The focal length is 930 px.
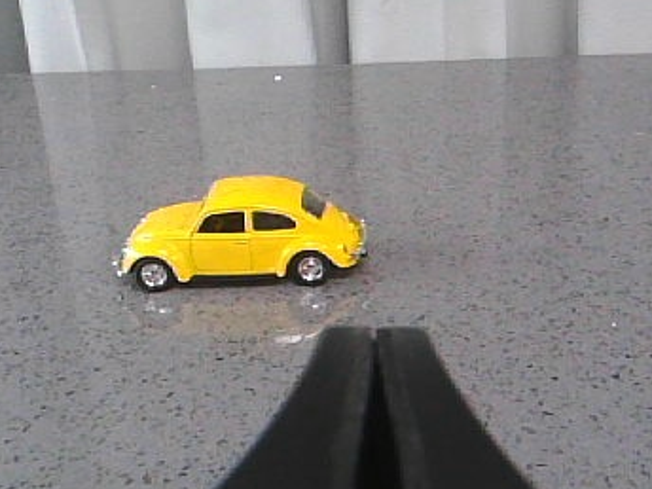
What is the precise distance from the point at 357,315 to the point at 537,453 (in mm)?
107

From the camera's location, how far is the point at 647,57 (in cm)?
69.6

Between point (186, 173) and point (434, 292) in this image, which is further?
point (186, 173)

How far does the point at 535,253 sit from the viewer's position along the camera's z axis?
0.422 metres

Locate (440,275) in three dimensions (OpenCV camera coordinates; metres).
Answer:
(0.050, 0.014, 0.408)

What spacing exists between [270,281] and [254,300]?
0.017 meters

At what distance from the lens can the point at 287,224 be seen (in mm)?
401

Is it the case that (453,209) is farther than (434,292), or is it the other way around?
(453,209)

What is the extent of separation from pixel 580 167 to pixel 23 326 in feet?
0.974

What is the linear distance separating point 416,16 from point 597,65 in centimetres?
14.3

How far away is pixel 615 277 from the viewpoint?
15.67 inches

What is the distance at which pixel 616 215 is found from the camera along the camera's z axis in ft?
1.480

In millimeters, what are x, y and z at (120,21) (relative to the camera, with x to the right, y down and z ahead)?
(-163, -177, 742)

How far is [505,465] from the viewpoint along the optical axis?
0.083 m

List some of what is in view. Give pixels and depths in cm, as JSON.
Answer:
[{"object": "beetle", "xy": [245, 232], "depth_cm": 40.2}]

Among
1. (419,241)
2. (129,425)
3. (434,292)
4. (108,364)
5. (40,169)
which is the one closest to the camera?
(129,425)

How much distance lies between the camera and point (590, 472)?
0.951 ft

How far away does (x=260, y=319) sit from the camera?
0.386 m
